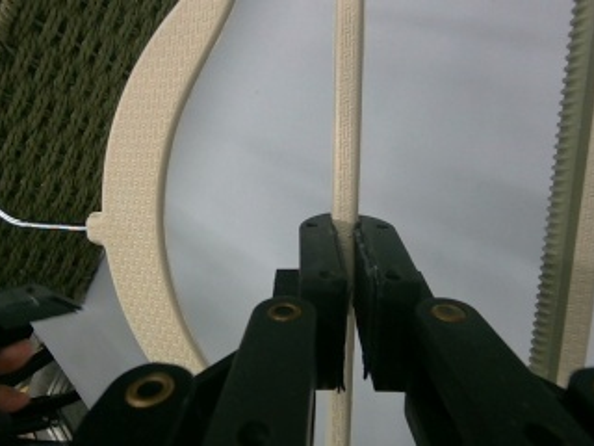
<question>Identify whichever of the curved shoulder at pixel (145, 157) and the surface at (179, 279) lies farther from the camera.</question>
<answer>The surface at (179, 279).</answer>
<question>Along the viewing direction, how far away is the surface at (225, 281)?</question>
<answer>About 10.2 inches.</answer>
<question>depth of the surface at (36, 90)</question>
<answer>About 9.8 inches.</answer>
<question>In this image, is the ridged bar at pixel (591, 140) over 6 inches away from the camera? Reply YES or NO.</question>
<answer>NO.</answer>
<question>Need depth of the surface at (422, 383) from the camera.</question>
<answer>About 2.8 inches.</answer>
